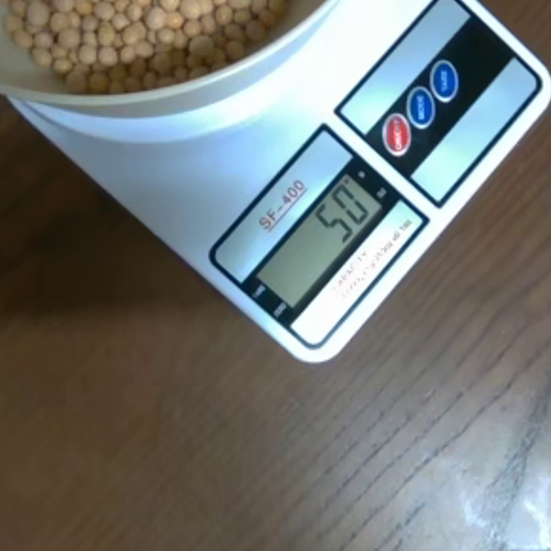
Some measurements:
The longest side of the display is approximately 5.2cm.
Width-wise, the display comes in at 1.9cm.
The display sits 23.8cm from the camera.
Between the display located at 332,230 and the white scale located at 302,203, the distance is 1.5cm.
